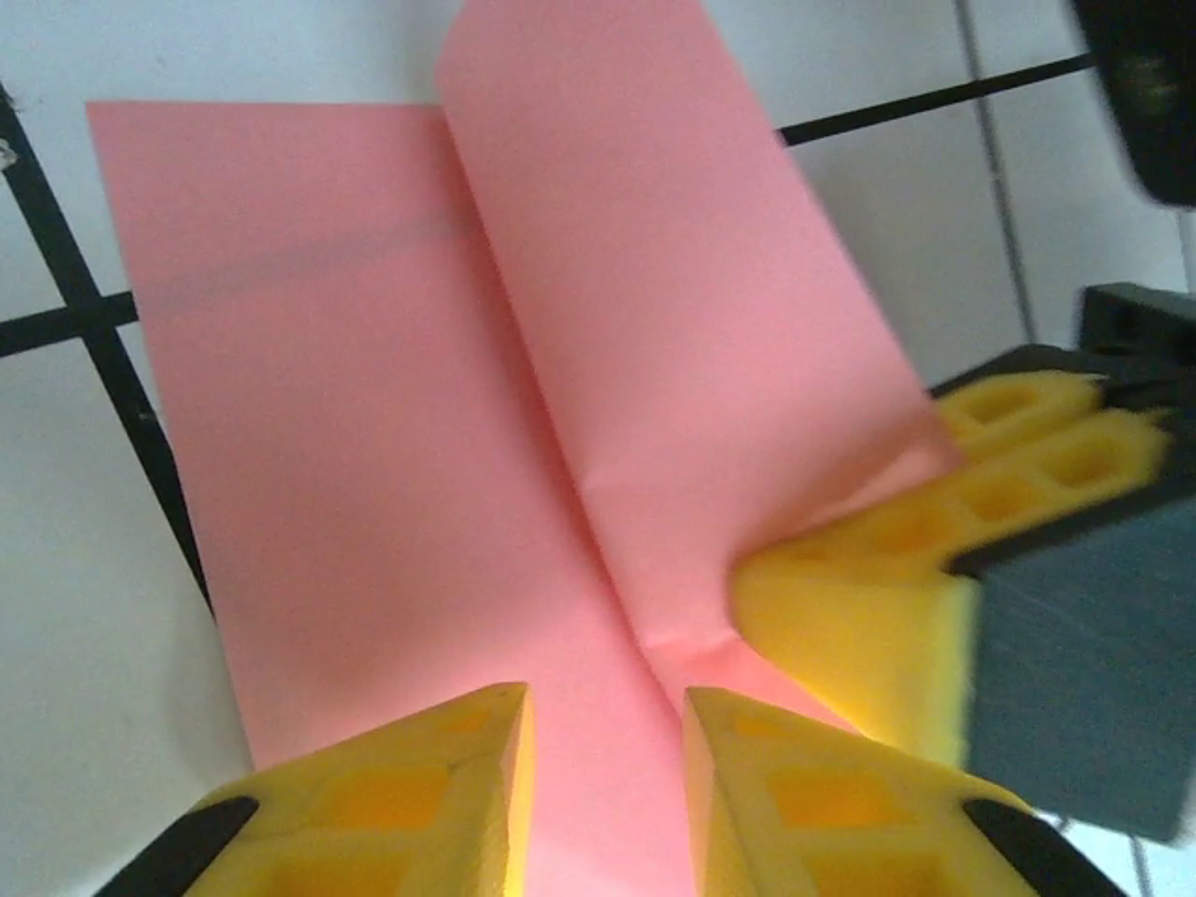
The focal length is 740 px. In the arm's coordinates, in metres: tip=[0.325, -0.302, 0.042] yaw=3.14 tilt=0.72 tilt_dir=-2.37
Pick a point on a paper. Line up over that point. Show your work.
Paper: at (434, 440)
Where the gripper would land: (499, 663)
Error right in the picture ~ -0.012 m
Error up in the picture ~ 0.036 m
Picture right, in the arm's axes = (cos(yaw), sin(yaw)) = (cos(3.14), sin(3.14)) = (-1.000, 0.002)
Picture up, in the arm's axes = (-sin(yaw), cos(yaw)) = (-0.002, -1.000)
Move = error right * picture right + error up * picture up = -0.012 * (-1.000, 0.002) + 0.036 * (-0.002, -1.000) = (0.012, -0.036) m
Target = tip + move = (0.325, -0.302) + (0.012, -0.036) = (0.337, -0.338) m
Distance to move = sqrt(0.012**2 + (-0.036)**2) = 0.038 m
Lined up before the move (within 0.02 m)? 0.038 >= 0.02, so no
